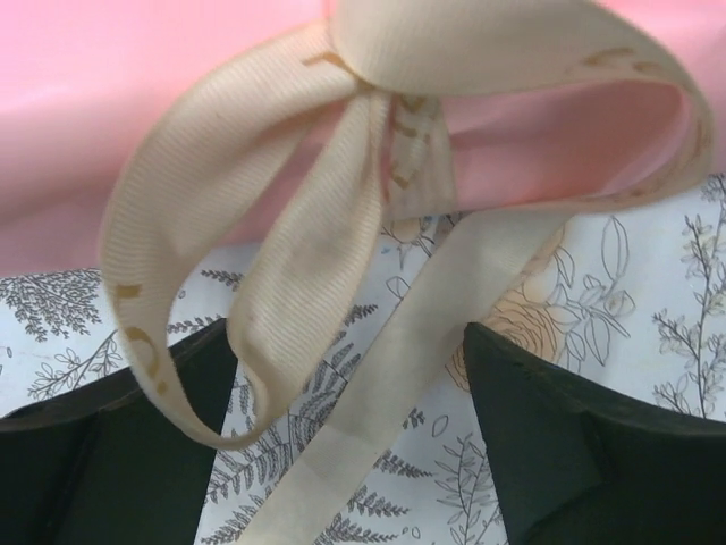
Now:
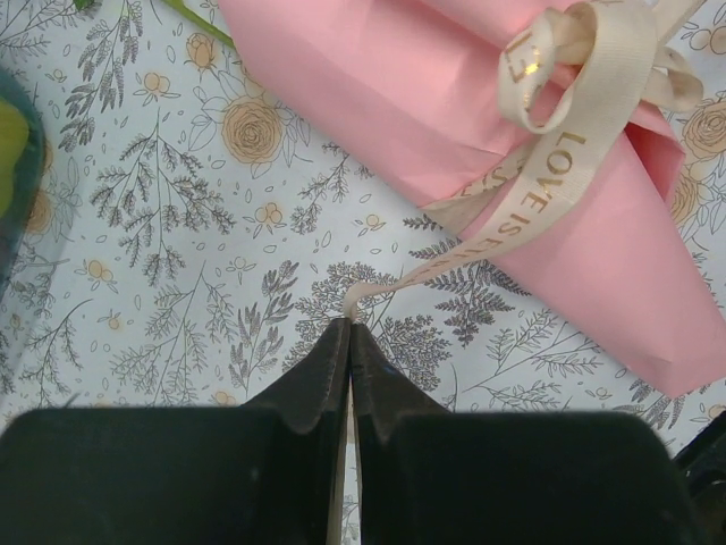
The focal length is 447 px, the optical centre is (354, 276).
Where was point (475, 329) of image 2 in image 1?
out of view
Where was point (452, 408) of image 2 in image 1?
on the gripper
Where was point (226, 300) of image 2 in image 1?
out of view
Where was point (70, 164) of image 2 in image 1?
out of view
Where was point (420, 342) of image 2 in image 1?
out of view
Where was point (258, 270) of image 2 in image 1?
out of view
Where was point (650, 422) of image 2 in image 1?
on the gripper
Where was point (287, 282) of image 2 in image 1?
out of view
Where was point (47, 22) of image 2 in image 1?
out of view
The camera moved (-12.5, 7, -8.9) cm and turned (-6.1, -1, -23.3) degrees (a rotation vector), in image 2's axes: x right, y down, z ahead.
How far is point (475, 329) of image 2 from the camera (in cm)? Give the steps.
Same point in image 1: out of view, so can't triangulate
Estimated depth ≈ 28.1 cm
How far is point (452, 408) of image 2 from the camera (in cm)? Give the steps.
Same point in image 1: it moves with the camera, so can't triangulate
Estimated depth ≈ 7.8 cm
